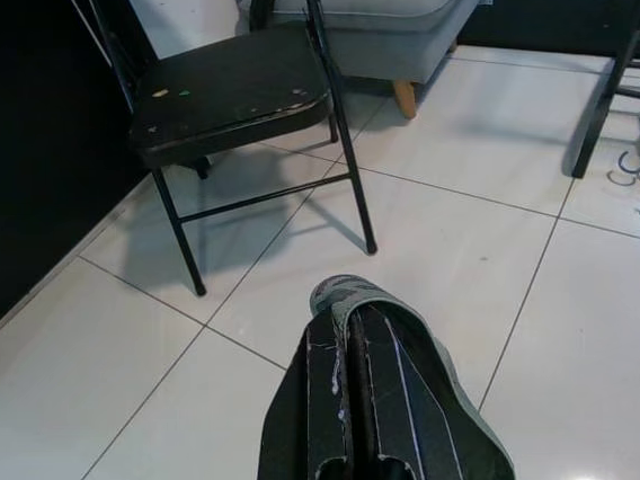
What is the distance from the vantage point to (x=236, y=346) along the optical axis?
3.001ft

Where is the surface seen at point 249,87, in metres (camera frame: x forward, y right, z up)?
(0.818, -0.124, 0.270)

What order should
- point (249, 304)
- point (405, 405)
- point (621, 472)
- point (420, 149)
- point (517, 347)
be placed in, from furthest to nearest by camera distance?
point (420, 149) > point (249, 304) > point (517, 347) > point (621, 472) > point (405, 405)

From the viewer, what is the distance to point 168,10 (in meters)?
1.057

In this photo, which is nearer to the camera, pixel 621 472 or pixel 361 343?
pixel 361 343

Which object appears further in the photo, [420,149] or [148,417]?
[420,149]

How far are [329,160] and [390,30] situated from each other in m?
0.338

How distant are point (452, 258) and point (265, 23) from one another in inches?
28.96

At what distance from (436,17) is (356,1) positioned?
17.7cm

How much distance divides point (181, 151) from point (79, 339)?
52.1 centimetres

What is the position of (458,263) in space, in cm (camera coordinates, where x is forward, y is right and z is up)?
(94.5, 28.0, -4.7)

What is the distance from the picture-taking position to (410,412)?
0.071 m

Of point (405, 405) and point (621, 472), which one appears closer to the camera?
point (405, 405)

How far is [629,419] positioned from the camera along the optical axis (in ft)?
2.362

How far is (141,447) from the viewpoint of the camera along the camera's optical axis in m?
0.825

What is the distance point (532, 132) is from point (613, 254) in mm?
381

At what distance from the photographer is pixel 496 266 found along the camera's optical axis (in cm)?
92.4

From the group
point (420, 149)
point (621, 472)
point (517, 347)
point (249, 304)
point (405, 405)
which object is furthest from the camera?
point (420, 149)

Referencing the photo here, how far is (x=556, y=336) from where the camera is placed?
0.819 metres

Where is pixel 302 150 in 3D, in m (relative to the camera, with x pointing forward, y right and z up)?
(1.260, -0.047, 0.243)

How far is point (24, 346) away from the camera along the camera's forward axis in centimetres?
101.6

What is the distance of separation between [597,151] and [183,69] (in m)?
0.924

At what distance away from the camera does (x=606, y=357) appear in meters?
0.783
